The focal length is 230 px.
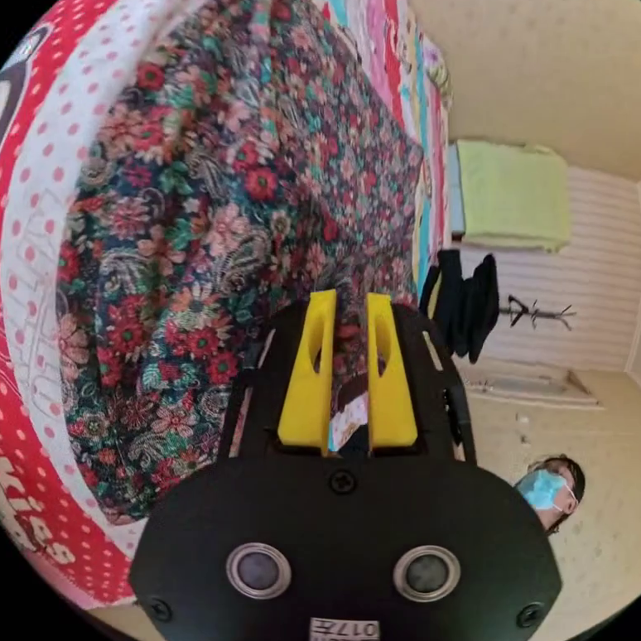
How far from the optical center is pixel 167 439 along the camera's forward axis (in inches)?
5.58

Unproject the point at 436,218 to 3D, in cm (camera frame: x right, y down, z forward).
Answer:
(45.6, -40.8, 80.4)

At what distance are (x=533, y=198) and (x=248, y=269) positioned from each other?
2235 mm

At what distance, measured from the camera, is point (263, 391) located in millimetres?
78

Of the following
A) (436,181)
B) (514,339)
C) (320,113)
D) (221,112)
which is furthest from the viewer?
(514,339)

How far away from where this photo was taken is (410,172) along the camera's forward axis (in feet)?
1.441

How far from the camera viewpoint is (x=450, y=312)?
0.687 meters

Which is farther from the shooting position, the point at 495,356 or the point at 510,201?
the point at 495,356

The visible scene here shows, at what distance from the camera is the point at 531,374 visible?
1660mm

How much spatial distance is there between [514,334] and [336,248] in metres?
2.381

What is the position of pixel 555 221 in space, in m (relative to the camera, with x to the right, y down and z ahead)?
(1.897, -0.785, 1.163)

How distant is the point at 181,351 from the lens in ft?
0.459

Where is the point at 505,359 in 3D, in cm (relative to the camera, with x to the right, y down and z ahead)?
(183.8, 43.8, 187.1)

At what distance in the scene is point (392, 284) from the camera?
1.386 ft

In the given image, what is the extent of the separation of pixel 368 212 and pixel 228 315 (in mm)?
297

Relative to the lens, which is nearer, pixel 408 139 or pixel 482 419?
pixel 408 139

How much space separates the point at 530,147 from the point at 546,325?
164.5 cm

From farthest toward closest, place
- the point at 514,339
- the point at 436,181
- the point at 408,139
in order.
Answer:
the point at 514,339 → the point at 436,181 → the point at 408,139

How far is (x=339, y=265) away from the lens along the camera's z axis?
27.6cm

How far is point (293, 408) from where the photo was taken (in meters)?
0.073

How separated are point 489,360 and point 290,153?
8.298 ft

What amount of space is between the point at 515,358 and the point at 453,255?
191.4cm

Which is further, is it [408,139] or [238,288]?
[408,139]
